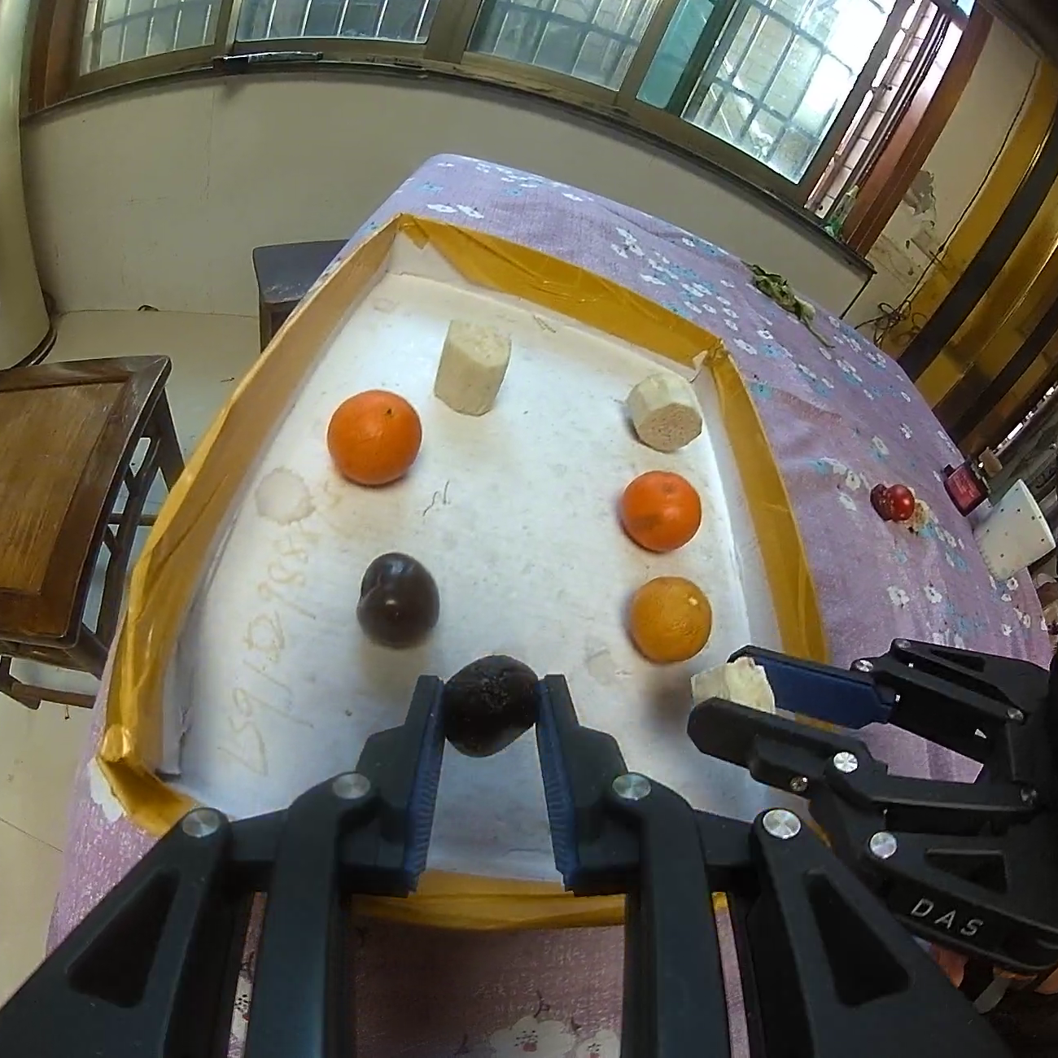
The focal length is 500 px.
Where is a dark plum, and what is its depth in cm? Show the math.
Location: (399, 601)
Edge pixels: (390, 648), (408, 555)
Size in pixels = √((408 - 390)² + (648 - 555)²) = 95 px
Actual size ≈ 2.8 cm
Depth = focal length × actual size / size in pixels = 500 × 2.8 / 95 = 14.7 cm
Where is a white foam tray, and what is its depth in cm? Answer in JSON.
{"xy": [529, 522], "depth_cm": 20.0}
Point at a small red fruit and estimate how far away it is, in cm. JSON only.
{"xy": [893, 501], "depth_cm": 30.6}
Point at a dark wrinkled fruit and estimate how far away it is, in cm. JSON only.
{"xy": [490, 705], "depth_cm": 11.4}
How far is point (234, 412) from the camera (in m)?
0.135
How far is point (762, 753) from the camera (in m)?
0.109
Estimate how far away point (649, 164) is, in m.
0.932
